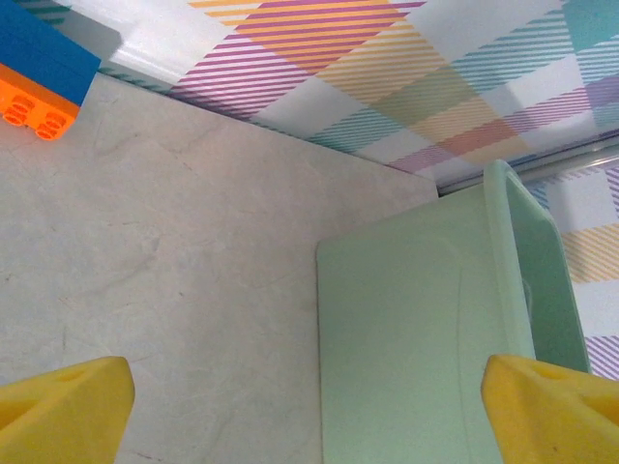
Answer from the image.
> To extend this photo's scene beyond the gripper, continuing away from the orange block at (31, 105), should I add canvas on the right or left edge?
right
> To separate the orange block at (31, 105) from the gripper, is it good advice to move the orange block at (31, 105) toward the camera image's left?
yes
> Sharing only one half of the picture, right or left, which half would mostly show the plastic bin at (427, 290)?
right
